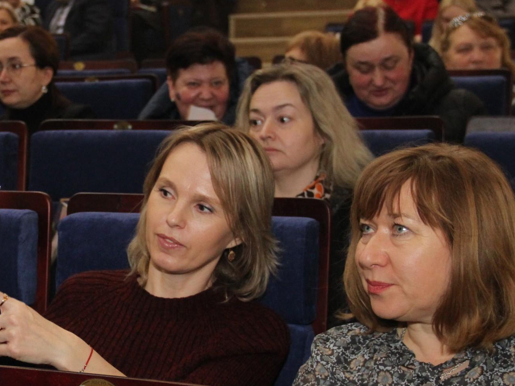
From where the picture was taken, the woman wearing eyeglasses at x=29, y=78 is about 4.84 m away.
